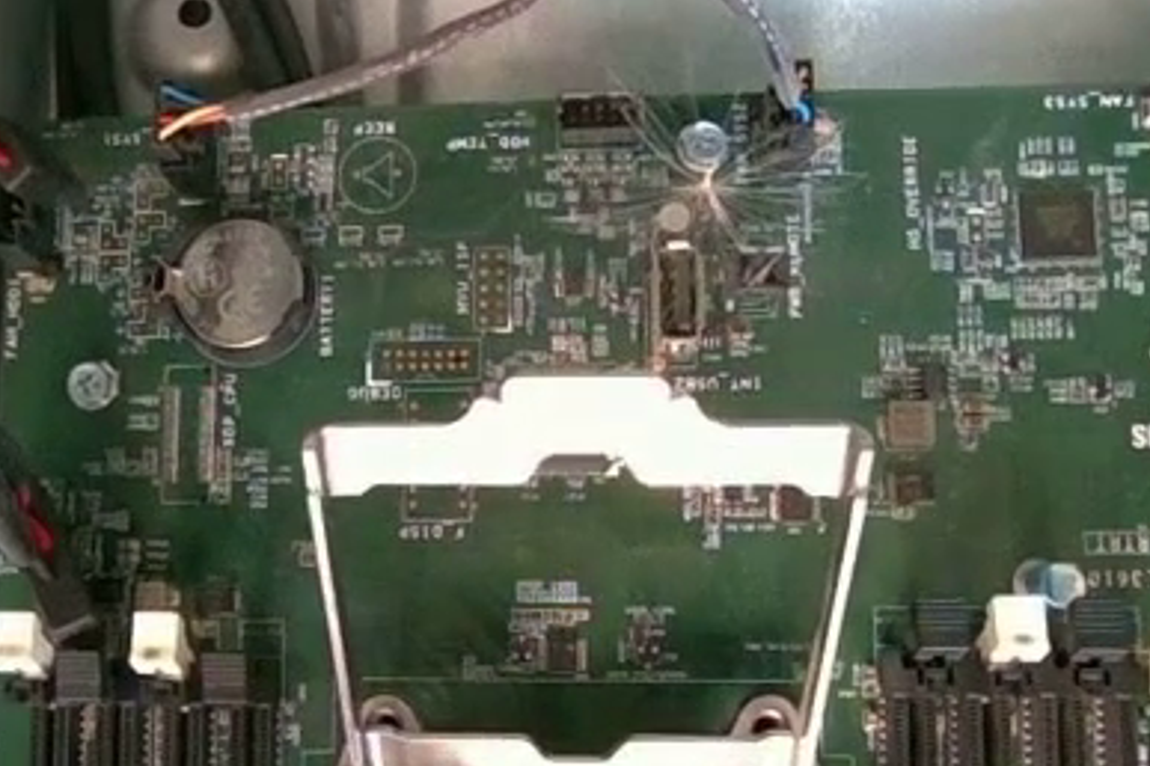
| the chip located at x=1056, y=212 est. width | 0.5 inches |
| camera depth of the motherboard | 6.8 inches |
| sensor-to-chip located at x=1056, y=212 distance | 6.9 inches |
